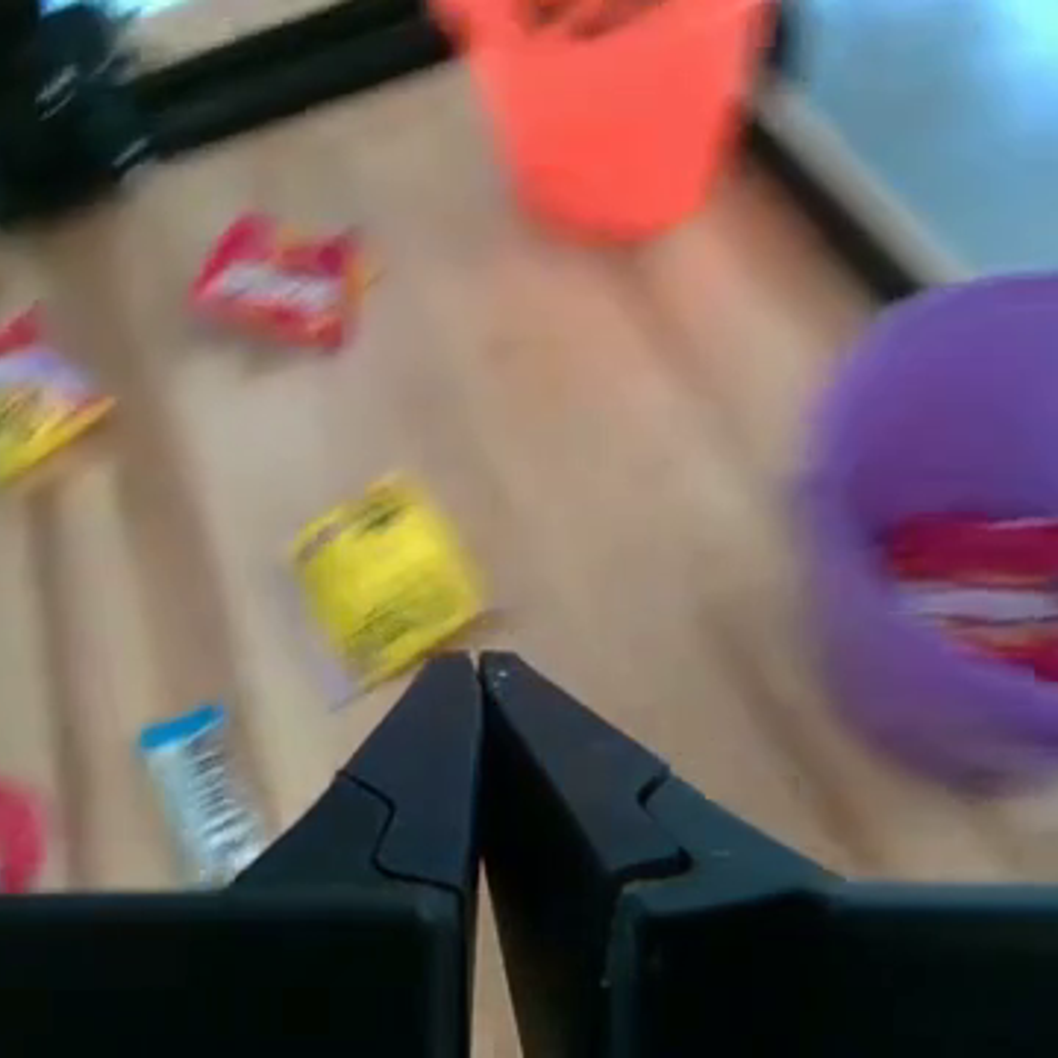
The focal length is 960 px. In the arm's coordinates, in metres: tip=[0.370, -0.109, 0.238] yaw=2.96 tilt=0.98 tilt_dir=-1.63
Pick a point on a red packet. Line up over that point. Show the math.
Red packet: at (1012, 577)
Going straight down, the gripper lands at: (567, 1016)
Gap right in the image: about 0.166 m
Gap up in the image: about 0.127 m
Image right, in the arm's axes = (cos(yaw), sin(yaw)) = (cos(2.96), sin(2.96)) = (-0.984, 0.181)
Image up, in the arm's axes = (-sin(yaw), cos(yaw)) = (-0.181, -0.984)
Move = gap right * image right + gap up * image up = 0.166 * (-0.984, 0.181) + 0.127 * (-0.181, -0.984) = (-0.186, -0.095) m
Target = tip + move = (0.370, -0.109) + (-0.186, -0.095) = (0.184, -0.204) m
Length of the move = sqrt((-0.186)^2 + (-0.095)^2) = 0.209 m
Lined up before the move (within 0.02 m)? 0.209 >= 0.02, so no
